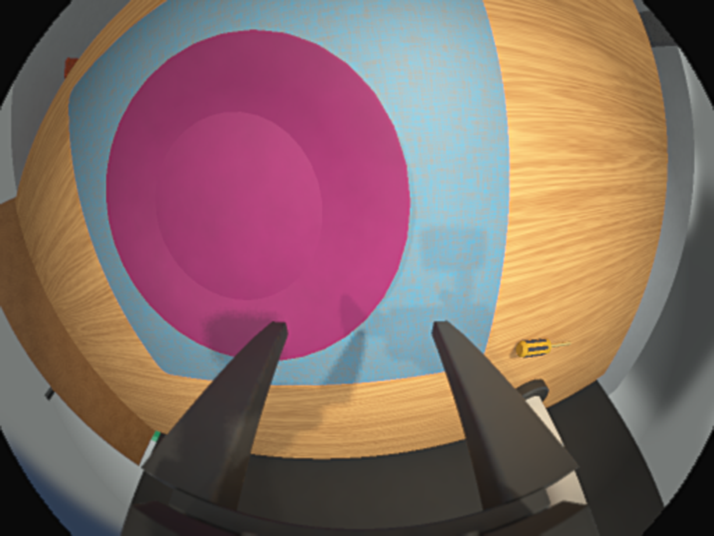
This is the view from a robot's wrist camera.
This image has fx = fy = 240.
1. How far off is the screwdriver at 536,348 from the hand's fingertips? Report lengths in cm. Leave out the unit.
23.6
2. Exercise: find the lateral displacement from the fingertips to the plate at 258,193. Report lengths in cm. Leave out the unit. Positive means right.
-7.1
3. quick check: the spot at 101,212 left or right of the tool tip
left
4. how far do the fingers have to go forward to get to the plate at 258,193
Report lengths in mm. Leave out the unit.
81
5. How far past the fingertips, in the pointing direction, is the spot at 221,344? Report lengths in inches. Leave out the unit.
2.7
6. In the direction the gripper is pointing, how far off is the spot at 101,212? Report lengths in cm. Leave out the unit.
8.4
